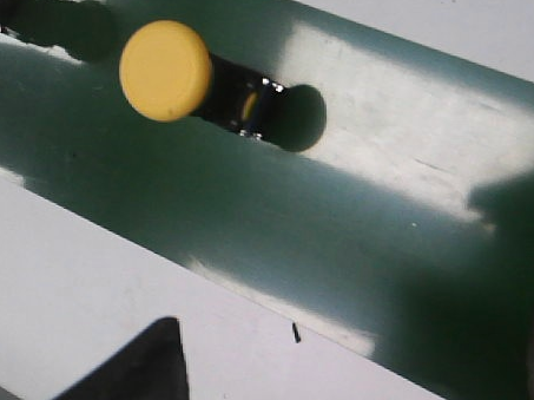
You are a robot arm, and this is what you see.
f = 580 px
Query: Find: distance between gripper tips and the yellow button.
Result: 0.140 m
